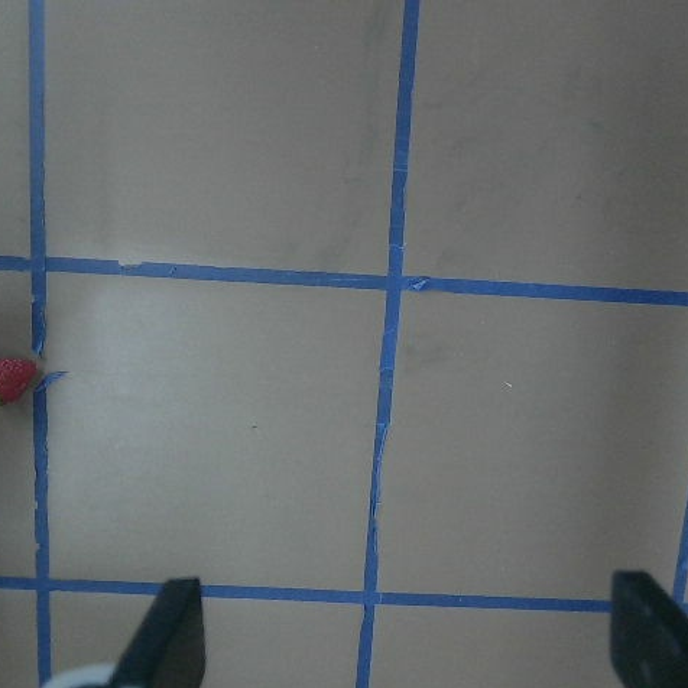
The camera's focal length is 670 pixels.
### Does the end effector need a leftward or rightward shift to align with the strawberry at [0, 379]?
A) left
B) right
A

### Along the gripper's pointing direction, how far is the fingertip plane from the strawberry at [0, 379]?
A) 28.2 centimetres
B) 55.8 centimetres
A

